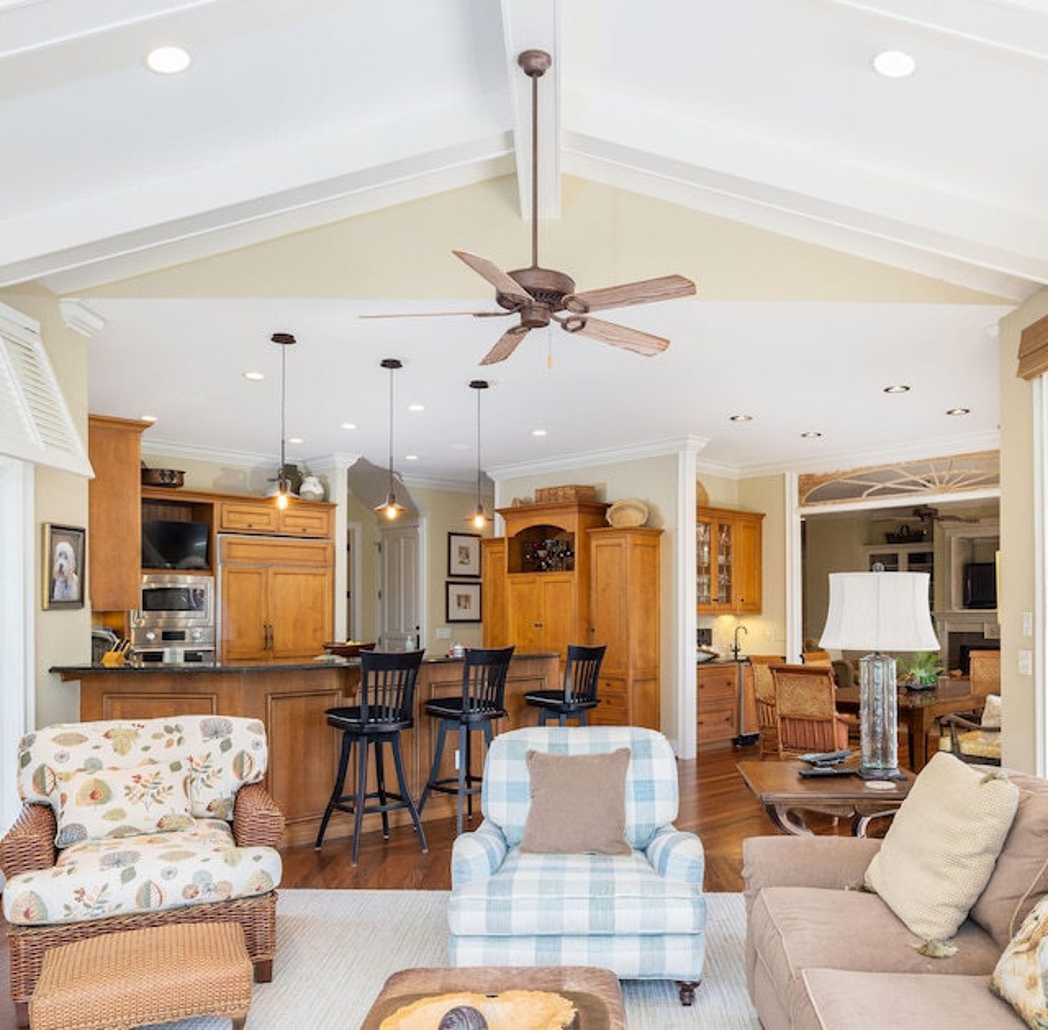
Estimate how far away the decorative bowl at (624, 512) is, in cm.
806.2
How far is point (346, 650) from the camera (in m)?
6.504
